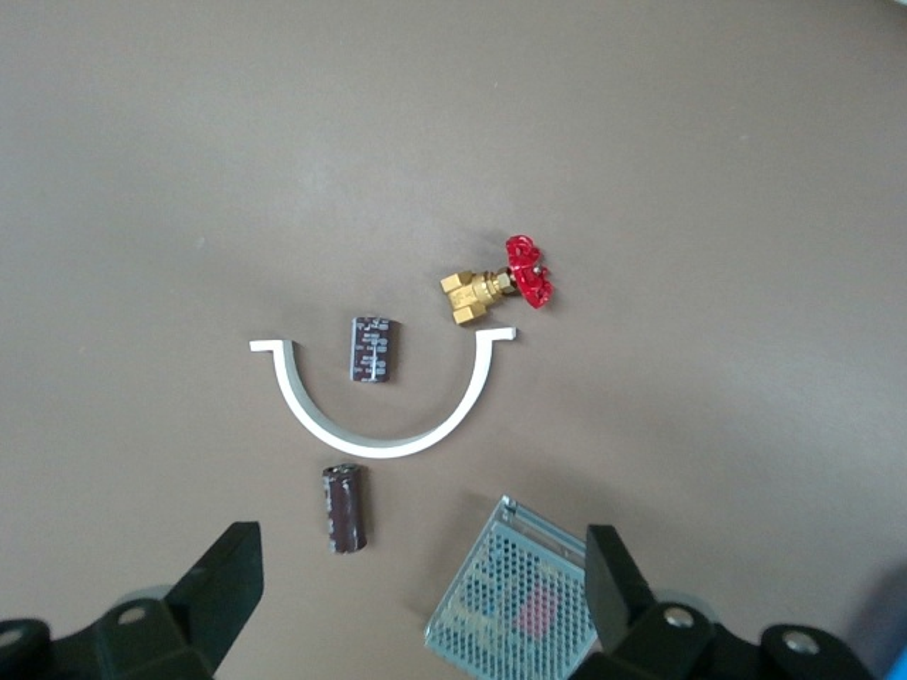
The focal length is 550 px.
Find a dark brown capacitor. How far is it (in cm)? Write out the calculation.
Pixel: (342, 480)
Edges: (343, 463), (346, 553)
Apparent size = √((346 − 343)² + (553 − 463)²) = 90 px
True size ≈ 6.7 cm
Distance from the camera = focal length × true size / apparent size = 550 × 6.7 / 90 = 40.9 cm
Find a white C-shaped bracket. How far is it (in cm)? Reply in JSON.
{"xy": [366, 446], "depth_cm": 41.0}
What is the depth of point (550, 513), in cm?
41.4
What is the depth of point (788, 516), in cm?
38.8
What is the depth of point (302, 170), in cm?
42.3
